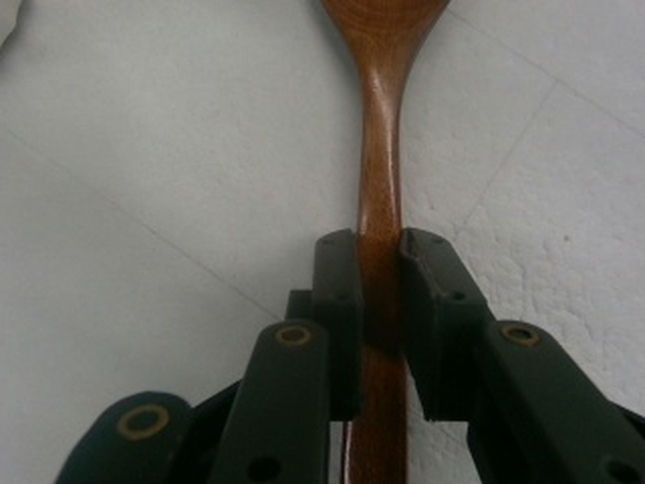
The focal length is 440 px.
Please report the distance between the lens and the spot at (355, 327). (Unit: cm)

7.1 cm

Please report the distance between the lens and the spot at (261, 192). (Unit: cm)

11.4 cm

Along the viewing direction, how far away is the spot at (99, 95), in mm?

117 mm

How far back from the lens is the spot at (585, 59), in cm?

11.2 cm

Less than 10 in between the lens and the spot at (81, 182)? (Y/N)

Y

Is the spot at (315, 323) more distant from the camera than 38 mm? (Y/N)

Y

